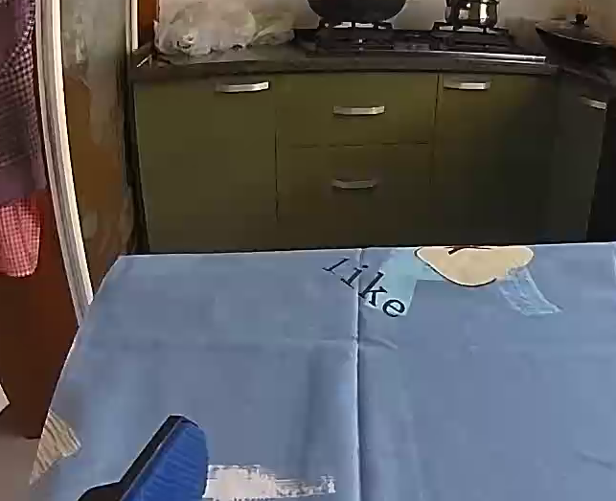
(1) What's the length of the vector from the stove seen at (406, 39) to the table seen at (444, 494)?
Solution: 169.3 centimeters.
(2) Farther one, the table seen at (444, 494) or the stove seen at (406, 39)?
Solution: The stove.
(3) Report the point-to-point distance between the surface at (543, 71) and the surface at (253, 114).
Solution: 87.6 centimeters.
(4) Is the surface at (59, 139) less than 200 centimeters away from where the picture was taken? Return a boolean.
Solution: True
(5) Work out how far the surface at (285, 333) is from the camera's viewpoint.
Solution: 48.9 centimeters.
(6) Give the depth of the surface at (253, 114) relative to the camera.
Solution: 161.4 centimeters.
(7) Tell me the depth offset from the surface at (262, 466) to the surface at (543, 71).
Solution: 127.5 centimeters.
